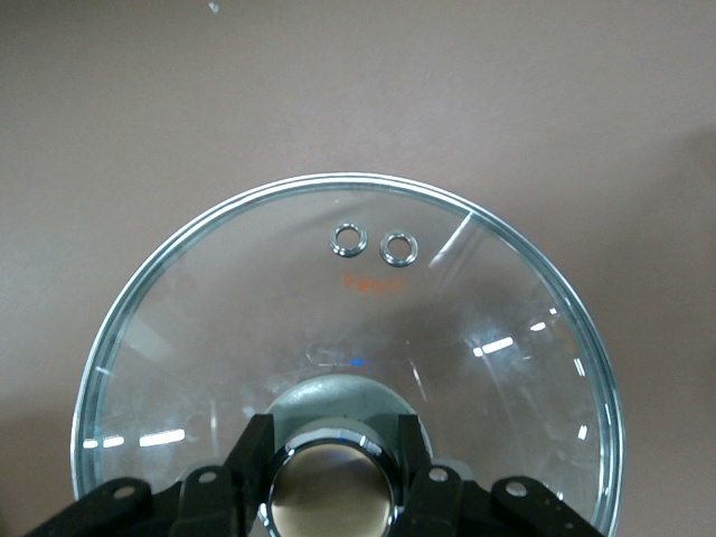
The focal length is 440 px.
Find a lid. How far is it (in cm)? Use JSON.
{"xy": [369, 314], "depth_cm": 28.4}
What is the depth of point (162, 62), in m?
0.315
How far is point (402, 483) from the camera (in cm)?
13.6
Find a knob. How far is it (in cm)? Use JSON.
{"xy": [332, 487], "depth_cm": 13.4}
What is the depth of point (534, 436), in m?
0.228
